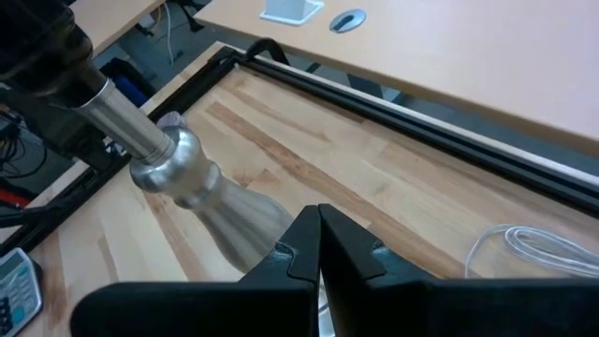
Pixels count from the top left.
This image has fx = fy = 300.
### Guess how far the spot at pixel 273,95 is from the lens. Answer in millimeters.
581 mm

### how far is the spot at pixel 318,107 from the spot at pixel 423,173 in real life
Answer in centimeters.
21.5 cm

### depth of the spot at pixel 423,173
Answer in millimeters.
362 mm

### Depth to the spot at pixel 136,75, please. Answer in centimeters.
211.0 cm

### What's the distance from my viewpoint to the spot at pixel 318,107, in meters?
0.509 m

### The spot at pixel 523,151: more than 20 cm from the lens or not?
yes

